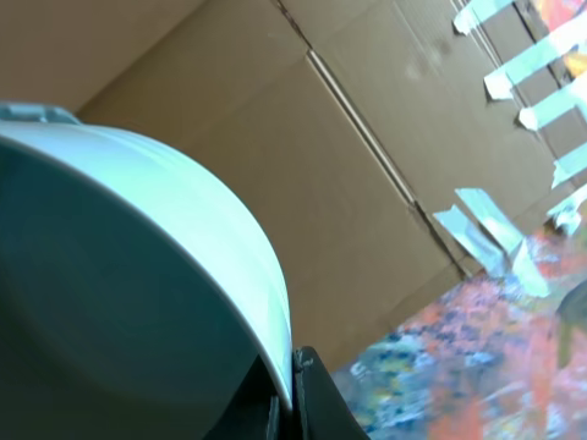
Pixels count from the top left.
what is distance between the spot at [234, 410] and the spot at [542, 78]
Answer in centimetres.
~99.0 cm
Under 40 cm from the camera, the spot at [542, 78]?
no
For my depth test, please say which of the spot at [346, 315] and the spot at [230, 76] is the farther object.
the spot at [346, 315]
